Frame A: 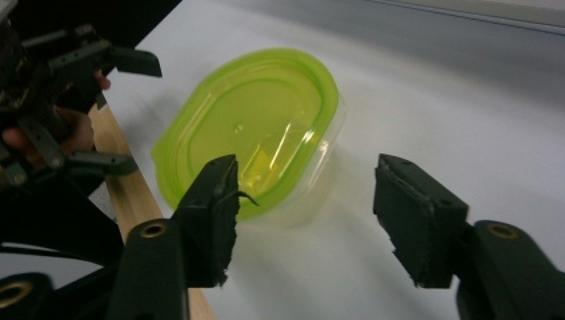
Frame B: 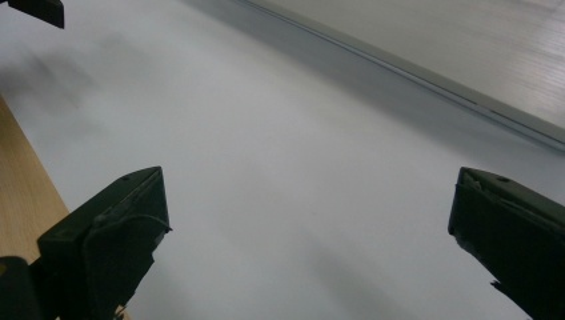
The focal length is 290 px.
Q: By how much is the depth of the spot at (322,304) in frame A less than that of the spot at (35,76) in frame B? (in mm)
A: 129
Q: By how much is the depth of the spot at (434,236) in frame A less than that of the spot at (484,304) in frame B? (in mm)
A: 74
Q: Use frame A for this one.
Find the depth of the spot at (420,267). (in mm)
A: 74
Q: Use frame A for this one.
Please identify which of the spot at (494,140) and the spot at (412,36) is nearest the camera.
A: spot at (494,140)
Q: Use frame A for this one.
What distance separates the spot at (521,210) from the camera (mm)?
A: 130
